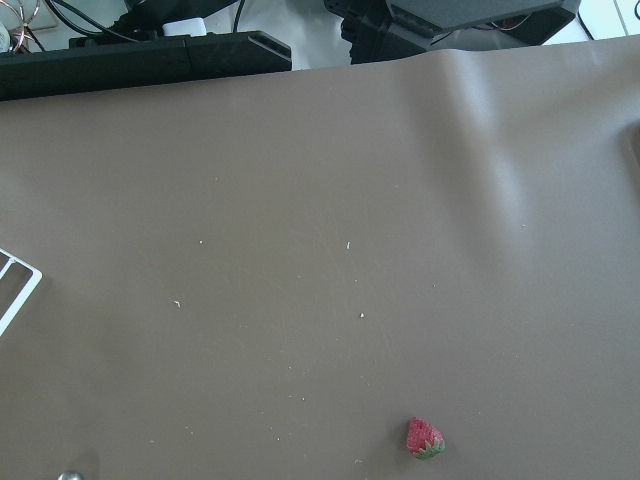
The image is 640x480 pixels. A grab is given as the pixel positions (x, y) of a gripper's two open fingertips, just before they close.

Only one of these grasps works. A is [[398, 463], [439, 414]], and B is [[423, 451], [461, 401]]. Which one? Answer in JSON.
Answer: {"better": "A", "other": "finger_hits_object"}

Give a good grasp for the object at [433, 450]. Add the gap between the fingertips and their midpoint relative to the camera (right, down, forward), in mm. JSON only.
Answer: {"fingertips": [[406, 464], [431, 412]], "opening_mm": 52, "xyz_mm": [91, 181, 430]}

